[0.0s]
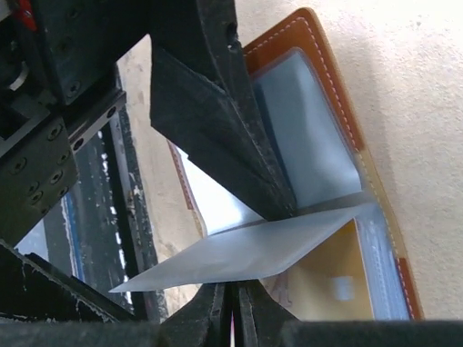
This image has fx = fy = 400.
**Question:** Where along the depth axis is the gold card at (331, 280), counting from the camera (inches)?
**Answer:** approximately 6.1 inches

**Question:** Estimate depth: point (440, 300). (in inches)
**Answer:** approximately 5.4 inches

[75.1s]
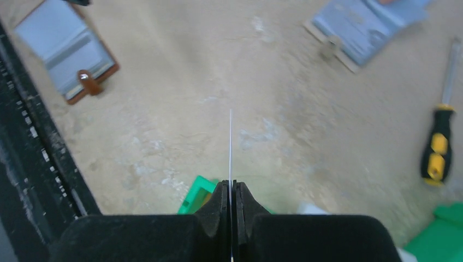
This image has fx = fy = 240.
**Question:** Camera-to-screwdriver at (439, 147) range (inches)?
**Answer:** approximately 11.5 inches

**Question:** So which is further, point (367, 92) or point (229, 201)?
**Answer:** point (367, 92)

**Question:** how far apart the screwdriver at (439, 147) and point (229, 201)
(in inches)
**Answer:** approximately 12.6 inches

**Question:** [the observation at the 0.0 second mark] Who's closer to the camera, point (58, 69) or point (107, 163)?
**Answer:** point (58, 69)

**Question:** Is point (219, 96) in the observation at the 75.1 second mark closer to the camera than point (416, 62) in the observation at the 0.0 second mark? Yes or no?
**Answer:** no

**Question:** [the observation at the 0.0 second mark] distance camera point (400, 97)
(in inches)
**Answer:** approximately 5.9 inches

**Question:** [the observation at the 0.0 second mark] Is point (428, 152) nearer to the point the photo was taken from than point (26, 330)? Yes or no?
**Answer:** no

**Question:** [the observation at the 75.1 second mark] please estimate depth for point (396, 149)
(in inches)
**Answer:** approximately 12.6 inches

